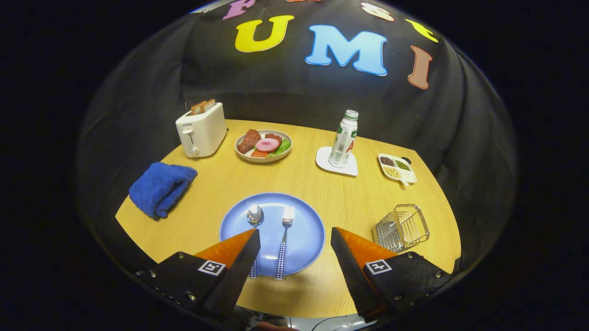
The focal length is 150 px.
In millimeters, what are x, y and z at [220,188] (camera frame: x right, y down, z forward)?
(-211, 51, 365)

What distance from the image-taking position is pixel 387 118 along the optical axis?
59.3cm

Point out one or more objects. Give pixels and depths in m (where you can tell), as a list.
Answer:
- bottle (343, 139): 0.411 m
- white toaster (201, 130): 0.382 m
- blue folded cloth (161, 188)
- spoon (255, 214): 0.291 m
- wire cutlery holder (401, 227)
- blue plate (301, 237): 0.276 m

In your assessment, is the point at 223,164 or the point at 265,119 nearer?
the point at 223,164

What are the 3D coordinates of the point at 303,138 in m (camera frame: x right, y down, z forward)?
(0.018, -0.163, 0.633)

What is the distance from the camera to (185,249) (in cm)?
20.6

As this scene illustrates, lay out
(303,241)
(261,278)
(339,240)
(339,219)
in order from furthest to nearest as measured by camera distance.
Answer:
1. (339,219)
2. (303,241)
3. (261,278)
4. (339,240)

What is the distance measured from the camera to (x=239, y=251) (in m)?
0.092

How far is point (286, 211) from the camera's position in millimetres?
322

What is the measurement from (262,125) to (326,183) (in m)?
0.492

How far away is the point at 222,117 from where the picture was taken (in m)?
0.514

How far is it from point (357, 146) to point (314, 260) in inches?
22.22

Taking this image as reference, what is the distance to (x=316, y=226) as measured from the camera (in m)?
0.290

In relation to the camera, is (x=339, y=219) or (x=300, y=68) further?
(x=300, y=68)

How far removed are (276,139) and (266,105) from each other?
293 millimetres

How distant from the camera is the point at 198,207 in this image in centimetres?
30.5

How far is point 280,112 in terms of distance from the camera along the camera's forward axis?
27.36 inches

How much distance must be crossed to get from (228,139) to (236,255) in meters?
0.607
